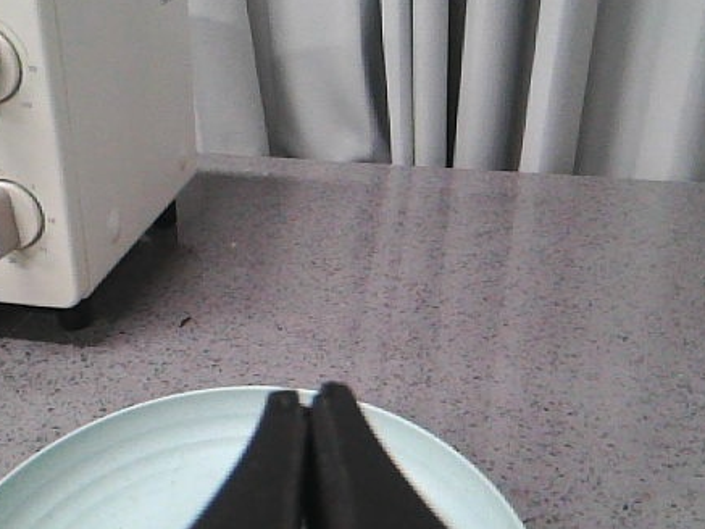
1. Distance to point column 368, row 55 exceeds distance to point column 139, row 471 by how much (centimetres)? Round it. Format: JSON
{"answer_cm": 38}
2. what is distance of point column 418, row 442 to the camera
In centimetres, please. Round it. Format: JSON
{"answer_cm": 32}
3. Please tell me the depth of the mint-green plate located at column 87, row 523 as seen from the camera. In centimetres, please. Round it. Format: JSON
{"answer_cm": 30}
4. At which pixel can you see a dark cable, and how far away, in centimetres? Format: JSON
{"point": null, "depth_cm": null}
